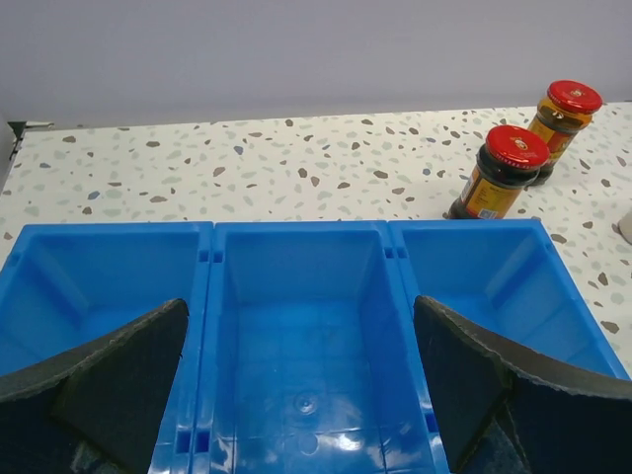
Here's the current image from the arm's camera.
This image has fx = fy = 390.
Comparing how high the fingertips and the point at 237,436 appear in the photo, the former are higher.
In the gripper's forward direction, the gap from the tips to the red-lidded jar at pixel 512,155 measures 24 cm.
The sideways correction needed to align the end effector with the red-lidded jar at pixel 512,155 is 20 cm right.
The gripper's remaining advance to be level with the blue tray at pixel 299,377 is 6 cm.
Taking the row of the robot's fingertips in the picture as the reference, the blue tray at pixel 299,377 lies below it.
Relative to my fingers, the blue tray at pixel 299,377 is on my left.
